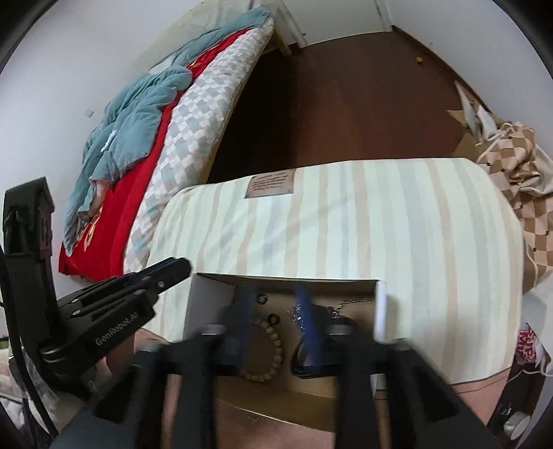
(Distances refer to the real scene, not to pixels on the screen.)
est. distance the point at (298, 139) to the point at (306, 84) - 54.5 cm.
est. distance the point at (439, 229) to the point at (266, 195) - 22.5 cm.
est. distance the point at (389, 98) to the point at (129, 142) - 114.9 cm.
